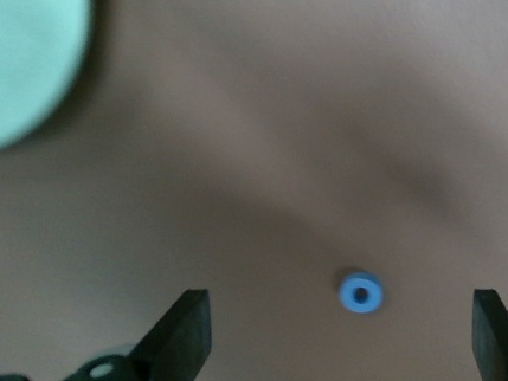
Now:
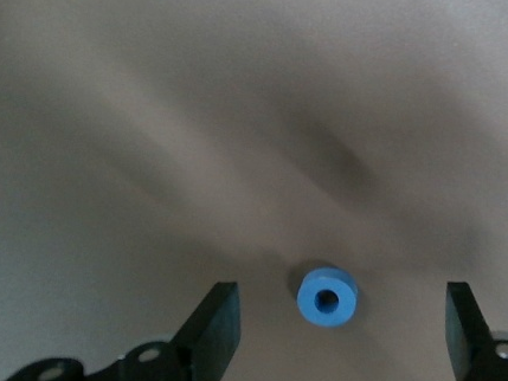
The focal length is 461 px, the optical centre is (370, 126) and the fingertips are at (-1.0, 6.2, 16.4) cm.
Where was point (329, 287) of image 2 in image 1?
[362, 285]
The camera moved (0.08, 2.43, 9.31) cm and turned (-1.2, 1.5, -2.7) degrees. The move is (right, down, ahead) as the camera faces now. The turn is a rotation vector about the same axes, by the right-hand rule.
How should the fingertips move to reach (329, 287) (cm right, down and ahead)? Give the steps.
In image 1: (362, 285)
Lens distortion: small
With the camera's turn undone = (362, 285) rotated by (1.2, -1.5, 2.7) degrees = (343, 274)
Shift in x = 343 - 329 = 14 px
Pixels from centre = 343 - 370 = -27 px
Depth = (focal length × move right - pixels from centre × move ahead) / shift = (461 × 0.08 - (-27) × 9.31) / 14 = (36.88 - (-251.37)) / 14 = 288.25 / 14 = 20.6 cm
Right of the camera = (x - centre x) × depth / focal length = (329 - 370) × 20.6 / 461 = -1.8 cm
Down from the camera = (y - centre y) × depth / focal length = (287 - 126) × 20.6 / 461 = 7.2 cm
From the fingertips = (right, down, depth) - fingertips = (-1.8, 7.2, 20.6) - (-1.0, 6.2, 16.4) = (-0.8, 1.0, 4.2) cm
Between the fingers? no
